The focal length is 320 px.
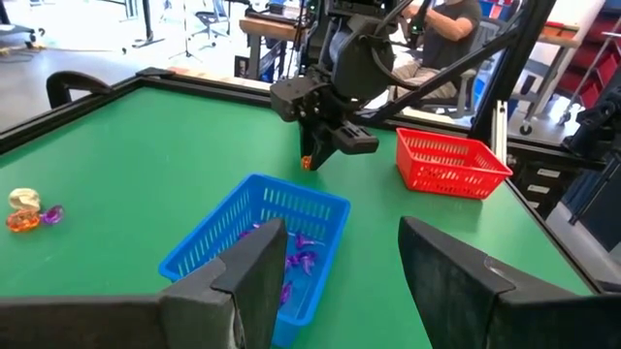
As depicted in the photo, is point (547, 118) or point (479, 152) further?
point (547, 118)

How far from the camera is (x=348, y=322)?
0.27 m

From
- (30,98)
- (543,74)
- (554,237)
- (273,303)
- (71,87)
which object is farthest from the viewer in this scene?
(543,74)

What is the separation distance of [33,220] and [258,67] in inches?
71.97

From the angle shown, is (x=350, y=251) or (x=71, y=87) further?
(x=71, y=87)

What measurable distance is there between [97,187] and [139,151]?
0.313 feet

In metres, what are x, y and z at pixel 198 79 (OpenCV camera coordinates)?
(-0.261, -0.223, 0.712)

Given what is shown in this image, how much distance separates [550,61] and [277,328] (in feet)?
13.82

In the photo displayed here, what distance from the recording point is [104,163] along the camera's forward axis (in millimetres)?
408

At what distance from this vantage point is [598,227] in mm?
1870

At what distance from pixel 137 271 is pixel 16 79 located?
10.314 feet

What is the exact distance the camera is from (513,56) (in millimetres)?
582

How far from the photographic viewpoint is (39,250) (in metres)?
0.27

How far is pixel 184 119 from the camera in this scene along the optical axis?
0.56 metres

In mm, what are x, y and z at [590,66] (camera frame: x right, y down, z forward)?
(3078, -1230, 3454)

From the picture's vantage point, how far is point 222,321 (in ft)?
0.18

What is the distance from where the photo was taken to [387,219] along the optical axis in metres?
0.41
